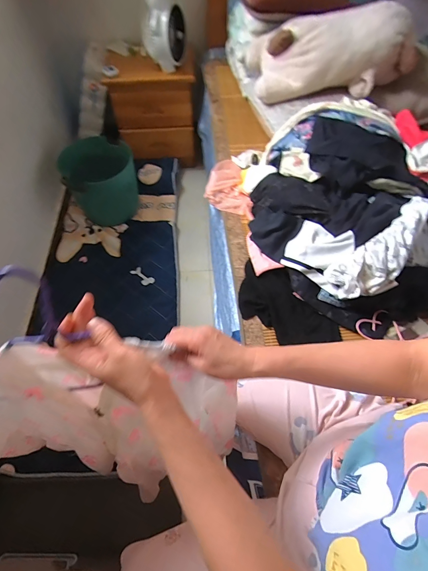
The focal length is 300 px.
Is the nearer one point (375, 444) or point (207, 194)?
point (375, 444)

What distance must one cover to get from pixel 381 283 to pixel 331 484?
42.5 cm

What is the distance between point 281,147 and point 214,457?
2.675ft

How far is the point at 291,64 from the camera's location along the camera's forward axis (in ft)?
3.143

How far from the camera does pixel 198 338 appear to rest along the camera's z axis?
38.3 cm

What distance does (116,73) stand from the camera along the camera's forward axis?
129.1cm

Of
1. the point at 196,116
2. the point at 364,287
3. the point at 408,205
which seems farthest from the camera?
the point at 196,116

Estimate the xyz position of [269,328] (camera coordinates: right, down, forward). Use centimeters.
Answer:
(12.8, 10.6, 70.0)

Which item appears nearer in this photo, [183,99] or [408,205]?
[408,205]

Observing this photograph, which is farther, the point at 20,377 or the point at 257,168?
the point at 257,168

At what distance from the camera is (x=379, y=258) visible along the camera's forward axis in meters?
0.638

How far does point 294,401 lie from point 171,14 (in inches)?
56.59

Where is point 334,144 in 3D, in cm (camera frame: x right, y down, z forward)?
(29.3, -33.9, 77.4)

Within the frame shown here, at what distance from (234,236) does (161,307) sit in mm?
535

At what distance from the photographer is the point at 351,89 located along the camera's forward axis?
3.308 ft

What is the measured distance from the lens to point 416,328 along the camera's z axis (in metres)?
0.686

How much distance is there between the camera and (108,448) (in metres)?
0.578

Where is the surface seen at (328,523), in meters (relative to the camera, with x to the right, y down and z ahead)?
(0.127, 0.266, 0.316)

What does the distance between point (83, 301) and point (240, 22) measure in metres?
1.236

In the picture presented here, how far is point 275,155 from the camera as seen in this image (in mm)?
879

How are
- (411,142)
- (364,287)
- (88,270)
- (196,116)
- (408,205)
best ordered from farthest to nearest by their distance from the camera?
1. (196,116)
2. (88,270)
3. (411,142)
4. (408,205)
5. (364,287)

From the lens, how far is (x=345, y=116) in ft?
2.605

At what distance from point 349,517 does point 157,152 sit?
5.635 feet
